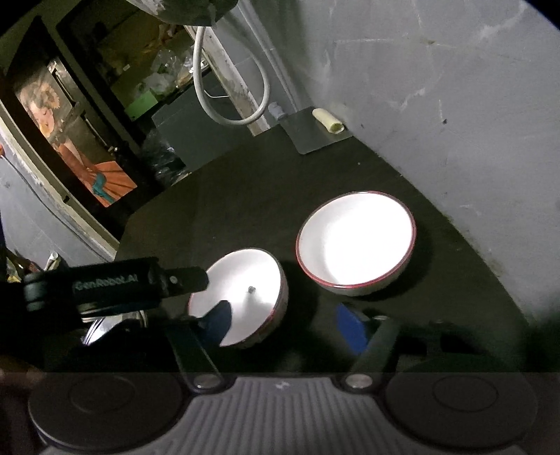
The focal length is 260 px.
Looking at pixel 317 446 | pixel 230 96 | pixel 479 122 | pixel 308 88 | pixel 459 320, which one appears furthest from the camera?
pixel 230 96

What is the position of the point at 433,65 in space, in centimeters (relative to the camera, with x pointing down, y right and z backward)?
(-10.6, 8.9, -10.8)

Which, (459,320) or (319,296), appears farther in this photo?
(319,296)

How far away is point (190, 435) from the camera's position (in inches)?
1.44

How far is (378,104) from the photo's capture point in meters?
0.213

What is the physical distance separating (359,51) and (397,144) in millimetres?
97

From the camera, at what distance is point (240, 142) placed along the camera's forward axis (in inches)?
43.78

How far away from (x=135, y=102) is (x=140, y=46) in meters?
0.450

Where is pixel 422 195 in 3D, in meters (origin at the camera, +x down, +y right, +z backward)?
(-0.046, 0.131, -0.218)

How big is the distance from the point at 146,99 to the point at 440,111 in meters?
1.961

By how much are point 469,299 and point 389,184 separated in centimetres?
14.4

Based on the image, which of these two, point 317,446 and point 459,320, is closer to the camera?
point 317,446

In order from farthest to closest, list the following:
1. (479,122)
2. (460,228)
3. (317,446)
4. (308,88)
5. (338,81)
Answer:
(308,88), (338,81), (460,228), (479,122), (317,446)

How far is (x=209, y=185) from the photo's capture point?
1.399 feet

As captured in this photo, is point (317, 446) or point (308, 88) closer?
point (317, 446)

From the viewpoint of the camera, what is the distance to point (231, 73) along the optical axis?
60.6 centimetres

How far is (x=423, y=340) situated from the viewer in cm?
7.3

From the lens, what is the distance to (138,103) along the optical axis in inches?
57.77

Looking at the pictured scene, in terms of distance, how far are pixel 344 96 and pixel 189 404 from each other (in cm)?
33.6

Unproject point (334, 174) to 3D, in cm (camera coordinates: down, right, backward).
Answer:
(-8.1, 5.9, -29.6)

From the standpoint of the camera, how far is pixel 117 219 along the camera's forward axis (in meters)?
0.973

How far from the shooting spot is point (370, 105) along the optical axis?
233mm

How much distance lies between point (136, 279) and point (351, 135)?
0.323 metres
